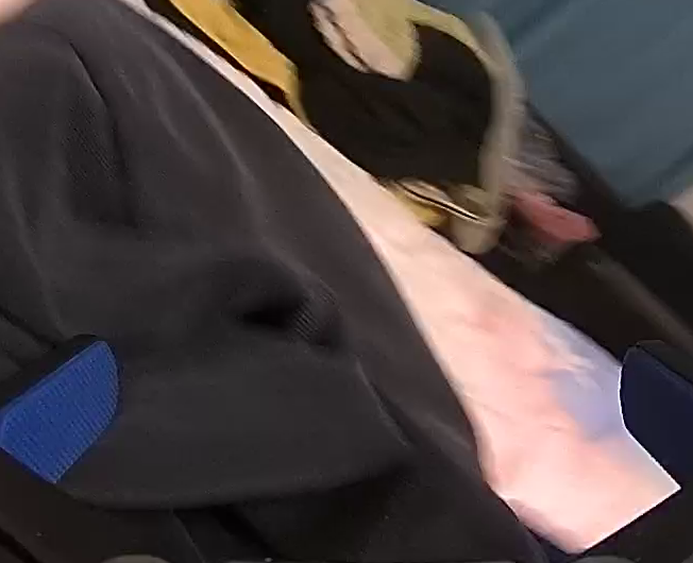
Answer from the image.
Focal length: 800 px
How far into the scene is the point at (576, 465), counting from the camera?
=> The point at (576, 465) sits 61.5 cm from the camera.
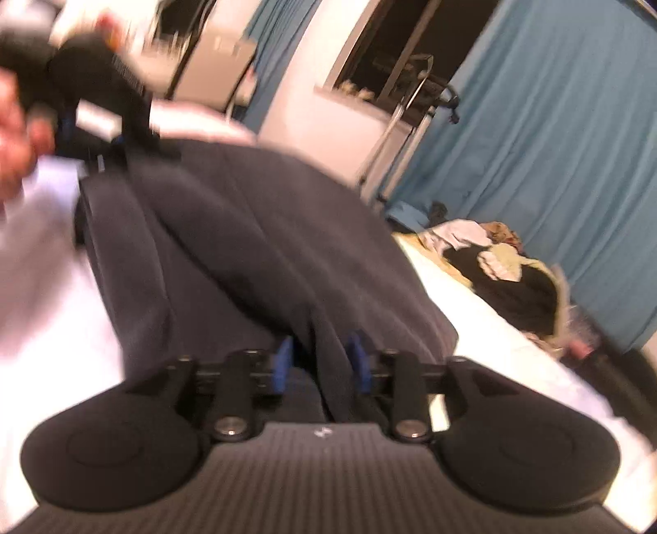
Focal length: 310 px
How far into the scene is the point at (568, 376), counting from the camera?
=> The point at (568, 376) sits 36.7 cm from the camera.
